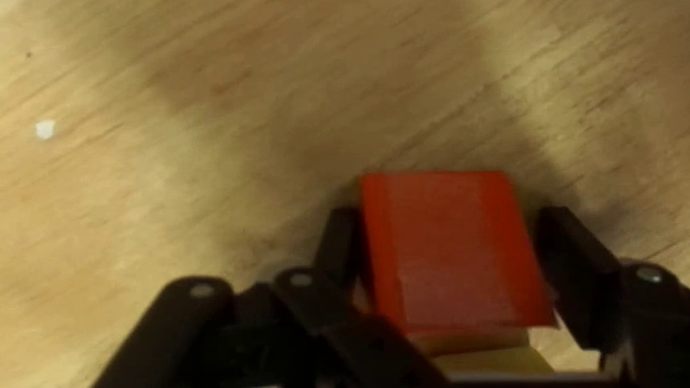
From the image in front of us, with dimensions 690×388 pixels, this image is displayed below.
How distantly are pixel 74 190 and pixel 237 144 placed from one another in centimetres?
4.3

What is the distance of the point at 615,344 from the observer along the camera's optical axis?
0.121 meters

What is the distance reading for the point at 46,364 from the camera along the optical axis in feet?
0.560

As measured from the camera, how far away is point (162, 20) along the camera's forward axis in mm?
139

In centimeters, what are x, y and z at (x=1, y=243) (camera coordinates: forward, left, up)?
(15.6, 9.0, -1.3)

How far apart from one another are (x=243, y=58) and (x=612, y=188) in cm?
10.6

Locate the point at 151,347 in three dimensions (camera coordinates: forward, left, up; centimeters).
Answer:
(9.9, 3.2, -2.5)

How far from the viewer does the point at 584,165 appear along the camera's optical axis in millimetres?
161

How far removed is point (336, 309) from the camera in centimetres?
10.9

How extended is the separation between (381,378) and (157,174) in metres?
0.091

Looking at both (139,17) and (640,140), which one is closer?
(139,17)

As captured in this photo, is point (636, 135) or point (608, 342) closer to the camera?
point (608, 342)

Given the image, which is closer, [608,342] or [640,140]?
[608,342]

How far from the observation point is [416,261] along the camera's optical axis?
0.456ft

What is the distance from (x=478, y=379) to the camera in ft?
0.311

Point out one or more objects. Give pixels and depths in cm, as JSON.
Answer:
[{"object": "red block", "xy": [459, 263], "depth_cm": 13.9}]

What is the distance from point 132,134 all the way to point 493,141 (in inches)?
3.63

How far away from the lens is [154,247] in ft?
0.525
